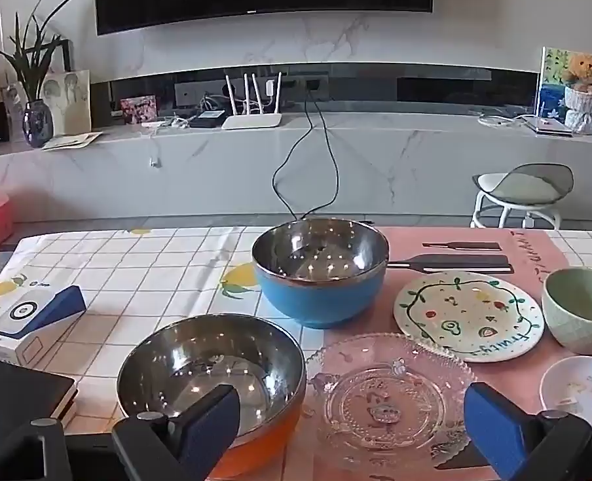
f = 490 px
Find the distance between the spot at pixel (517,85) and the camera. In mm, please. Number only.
1664
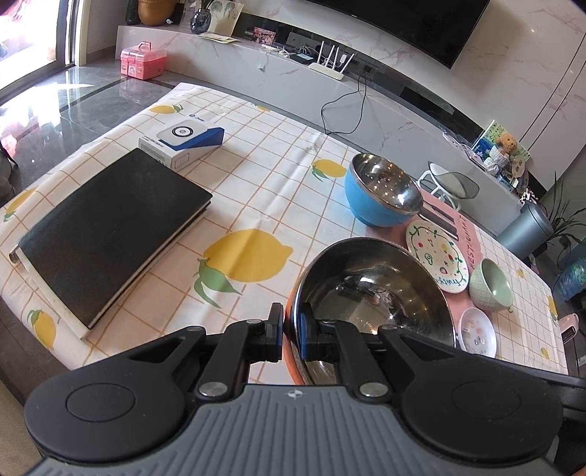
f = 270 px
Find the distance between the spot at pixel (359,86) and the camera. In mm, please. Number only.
1321
